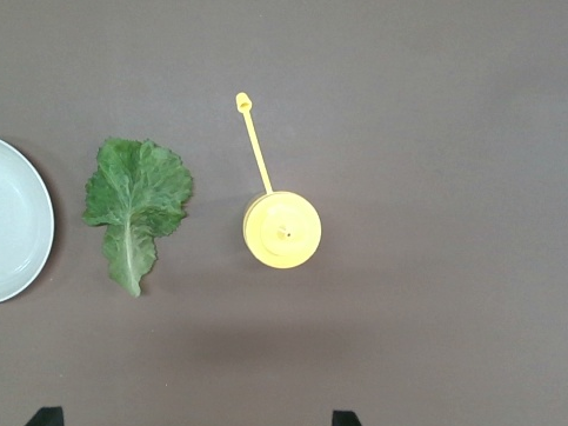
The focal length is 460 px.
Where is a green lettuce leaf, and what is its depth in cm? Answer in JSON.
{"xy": [139, 188], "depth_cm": 51.1}
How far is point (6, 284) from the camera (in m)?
0.531
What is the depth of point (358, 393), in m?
0.554
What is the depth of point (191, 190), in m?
0.518
